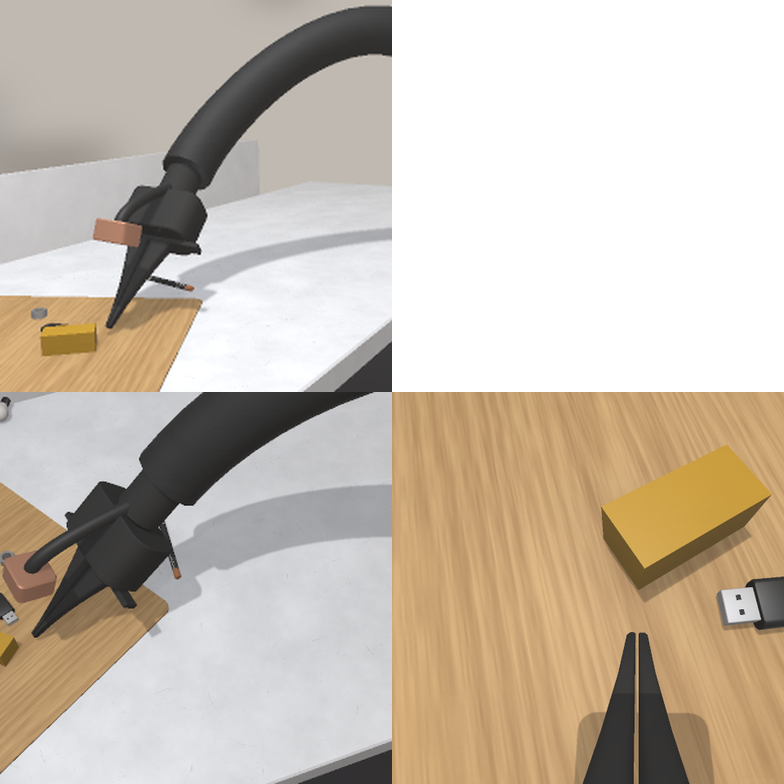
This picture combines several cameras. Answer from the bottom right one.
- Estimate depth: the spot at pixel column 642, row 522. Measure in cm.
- 8.3cm
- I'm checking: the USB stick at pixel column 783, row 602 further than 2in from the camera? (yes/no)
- yes
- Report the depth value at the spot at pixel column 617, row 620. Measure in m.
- 0.095m
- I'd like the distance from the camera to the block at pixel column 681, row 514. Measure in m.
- 0.083m
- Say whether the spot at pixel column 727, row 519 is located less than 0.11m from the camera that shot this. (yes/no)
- yes
